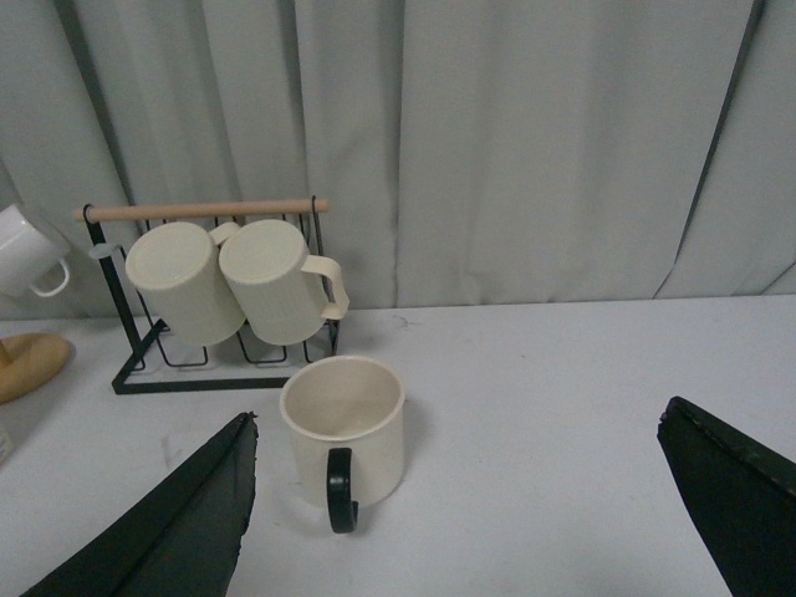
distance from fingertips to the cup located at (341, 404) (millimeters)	347
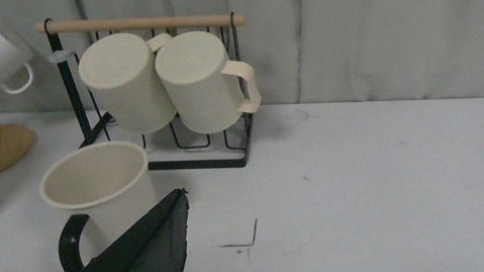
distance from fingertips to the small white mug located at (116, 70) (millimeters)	371
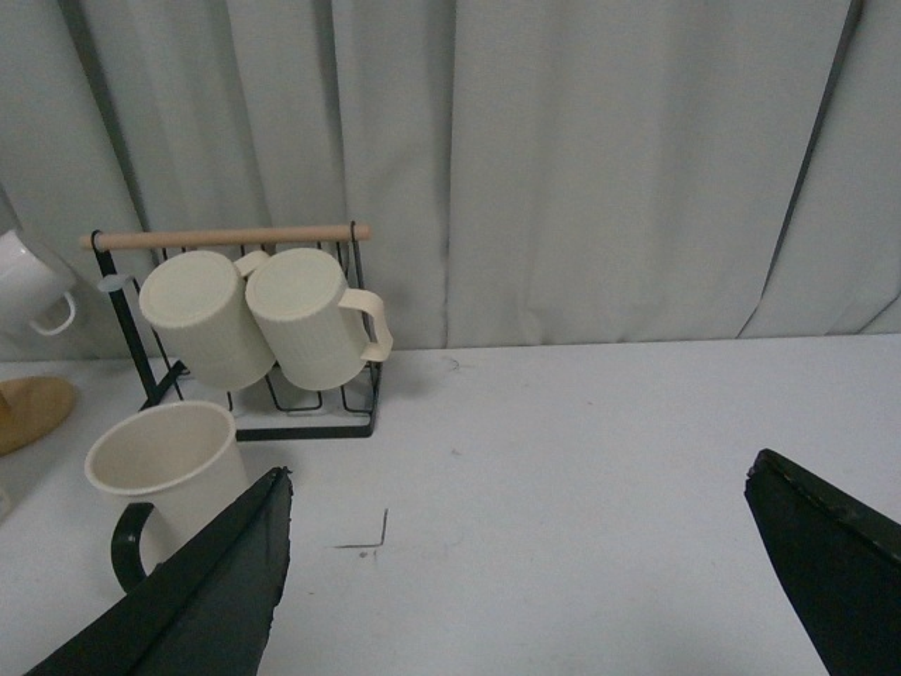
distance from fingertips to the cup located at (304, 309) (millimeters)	332
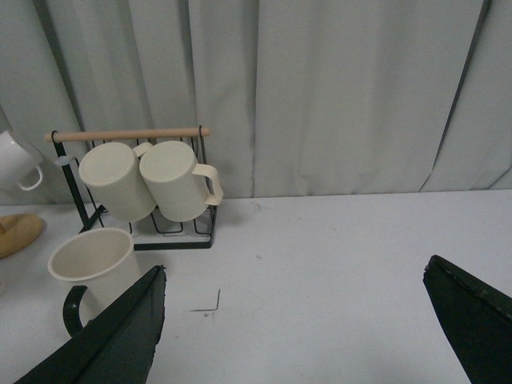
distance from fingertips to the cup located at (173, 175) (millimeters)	332
